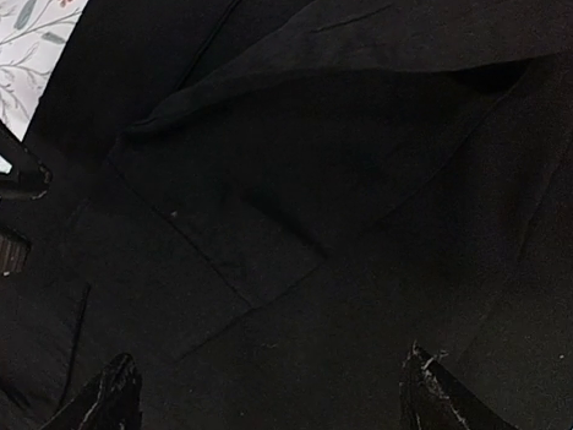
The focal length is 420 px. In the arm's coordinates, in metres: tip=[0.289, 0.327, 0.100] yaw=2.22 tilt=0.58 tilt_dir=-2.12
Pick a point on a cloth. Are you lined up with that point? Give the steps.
Cloth: at (407, 116)
Where the gripper would land: (313, 298)
Offset right in the image ≈ 0.043 m
Offset up in the image ≈ 0.077 m
Image right, in the arm's axes = (cos(yaw), sin(yaw)) = (cos(2.22), sin(2.22)) = (-0.605, 0.797)
Image up, in the arm's axes = (-sin(yaw), cos(yaw)) = (-0.797, -0.605)
Move = offset right · image right + offset up · image up = 0.043 · (-0.605, 0.797) + 0.077 · (-0.797, -0.605) = (-0.087, -0.012) m
New position = tip + move = (0.289, 0.327) + (-0.087, -0.012) = (0.202, 0.315) m
Length of the move = √((-0.087)² + (-0.012)²) = 0.088 m
Lined up (within 0.02 m)? 0.088 ≥ 0.02, so no
